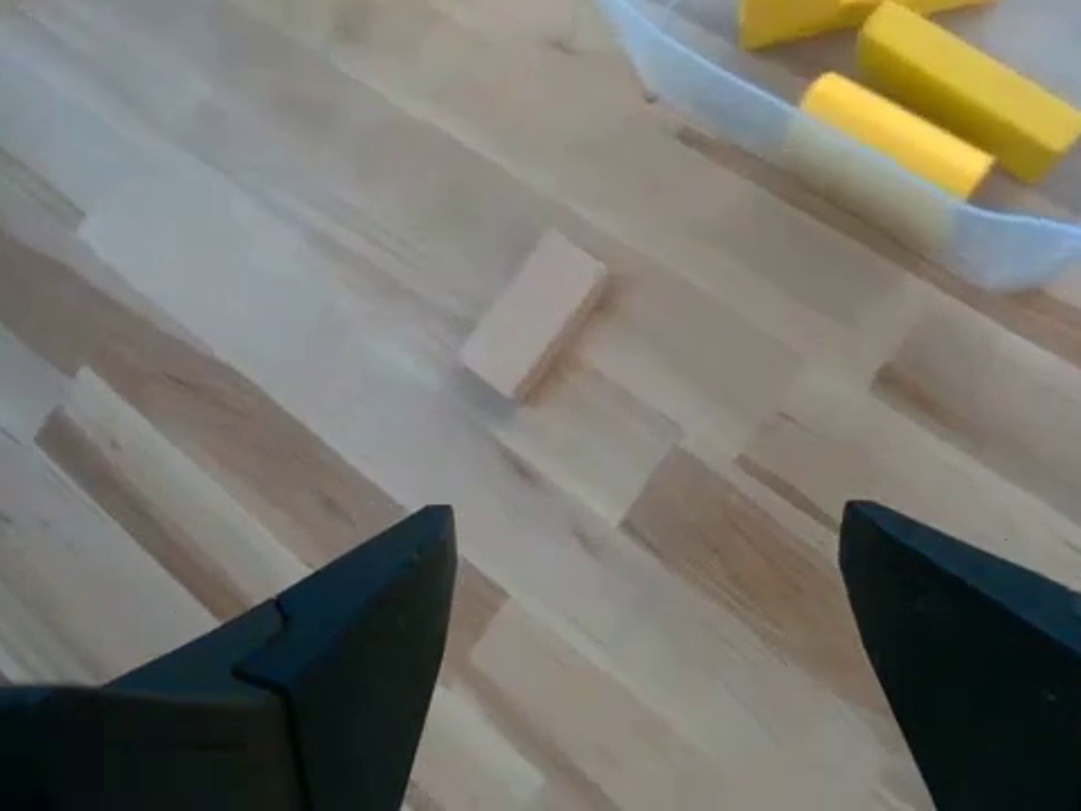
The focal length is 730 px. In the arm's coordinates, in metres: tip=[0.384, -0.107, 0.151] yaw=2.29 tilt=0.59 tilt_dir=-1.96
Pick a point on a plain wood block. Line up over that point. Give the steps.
Plain wood block: at (534, 316)
Spot straight below the gripper: (740, 529)
Gap right in the picture ≈ -0.072 m
Gap up in the picture ≈ 0.079 m
Picture right, in the arm's axes = (cos(yaw), sin(yaw)) = (cos(2.29), sin(2.29)) = (-0.659, 0.752)
Picture up, in the arm's axes = (-sin(yaw), cos(yaw)) = (-0.752, -0.659)
Move = gap right × picture right + gap up × picture up = -0.072 × (-0.659, 0.752) + 0.079 × (-0.752, -0.659) = (-0.012, -0.106) m
Target = tip + move = (0.384, -0.107) + (-0.012, -0.106) = (0.372, -0.213) m
Length of the move = √((-0.012)² + (-0.106)²) = 0.107 m
Lined up before the move (within 0.02 m)? 0.107 ≥ 0.02, so no
